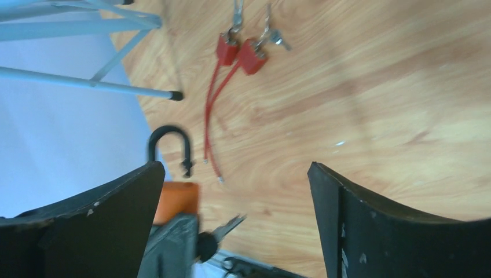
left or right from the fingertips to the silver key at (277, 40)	Right
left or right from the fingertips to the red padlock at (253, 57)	Right
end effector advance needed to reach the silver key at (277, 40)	19cm
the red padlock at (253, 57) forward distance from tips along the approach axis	18cm
